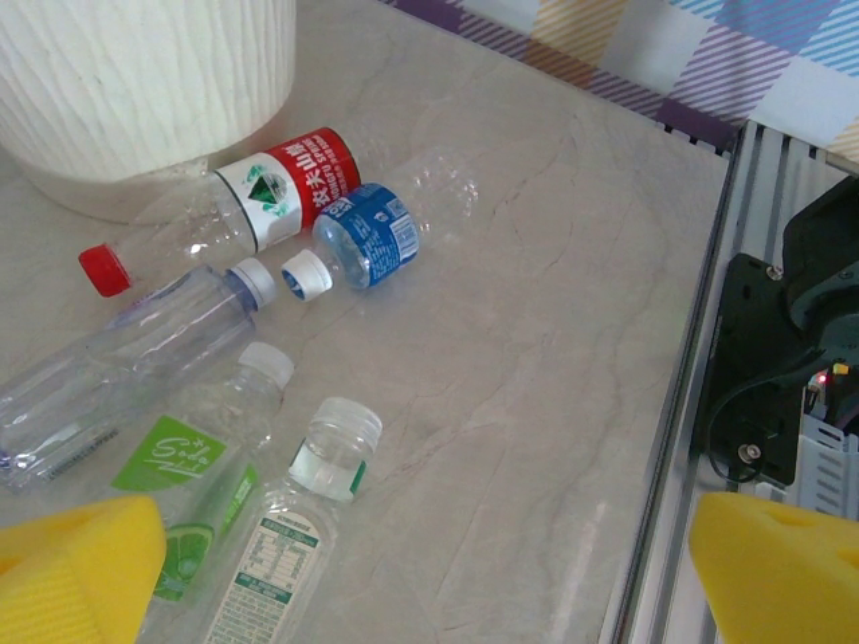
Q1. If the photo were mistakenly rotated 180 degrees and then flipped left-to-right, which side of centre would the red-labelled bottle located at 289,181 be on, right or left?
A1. left

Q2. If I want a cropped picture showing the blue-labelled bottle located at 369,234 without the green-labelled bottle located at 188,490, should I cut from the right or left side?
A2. left

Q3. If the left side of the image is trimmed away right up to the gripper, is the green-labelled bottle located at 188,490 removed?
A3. yes

